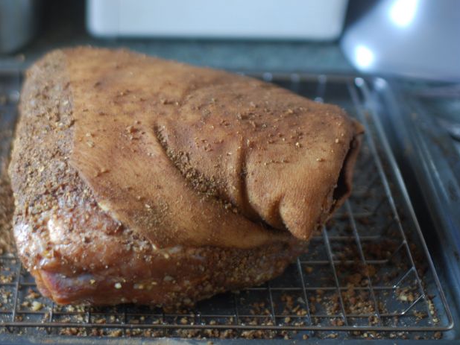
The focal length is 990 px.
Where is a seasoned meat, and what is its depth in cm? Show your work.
Location: (168, 179)
Endpoints: (13, 179), (350, 173)
Size in pixels = sqrt((350 - 13)^2 + (179 - 173)^2) = 337 px
Actual size ≈ 25.0 cm
Distance = focal length * actual size / size in pixels = 990 * 25.0 / 337 = 73.4 cm
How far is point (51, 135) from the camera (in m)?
0.760
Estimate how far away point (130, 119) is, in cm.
75.9
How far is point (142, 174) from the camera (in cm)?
71.8
